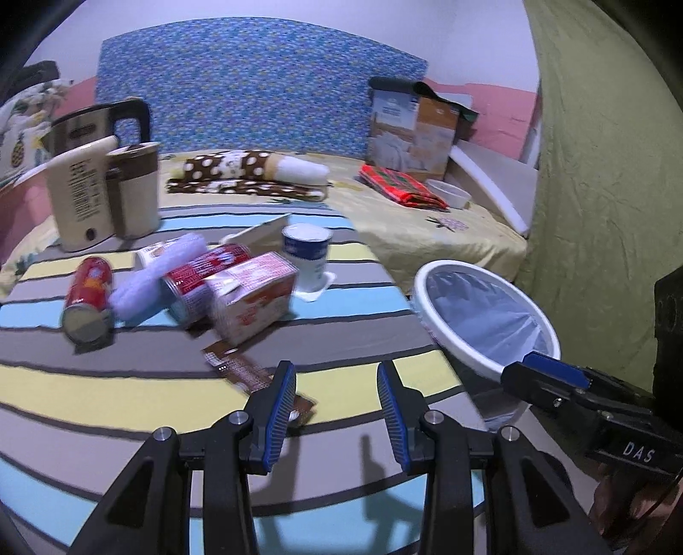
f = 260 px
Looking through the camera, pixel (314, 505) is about 12.0 centimeters away.
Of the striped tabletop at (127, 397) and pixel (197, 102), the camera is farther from pixel (197, 102).
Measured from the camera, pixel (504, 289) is 38.9 centimeters away.
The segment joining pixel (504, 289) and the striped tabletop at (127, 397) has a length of 51.5 centimeters.
